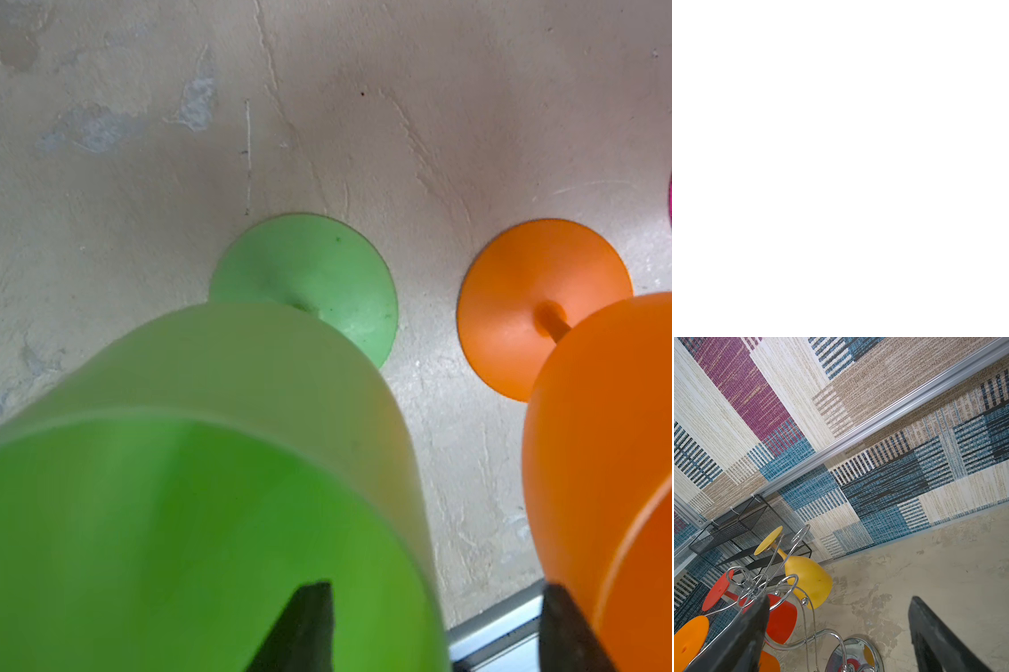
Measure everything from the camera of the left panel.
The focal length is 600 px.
How much distance separates the camera from the point at 147,143?
[a] 0.075 metres
[b] 0.232 metres
[c] 0.132 metres
[b] 0.232 metres
What margin of depth does the point at 486,428 have over the point at 477,56?
[a] 0.047 metres
[b] 0.096 metres
[a] 0.047 metres
How far would I have to move to get from the point at 654,19 to the point at 490,637 in a straight line?
[a] 0.157 metres
[b] 0.267 metres
[c] 0.455 metres
[d] 0.092 metres
[b] 0.267 metres
Can you tell me which is farther away, the point at 490,637 or the point at 654,19?
[a] the point at 654,19
[b] the point at 490,637
[b] the point at 490,637
Is the point at 484,319 out past 0.1 metres from the camera?
[a] No
[b] Yes
[b] Yes
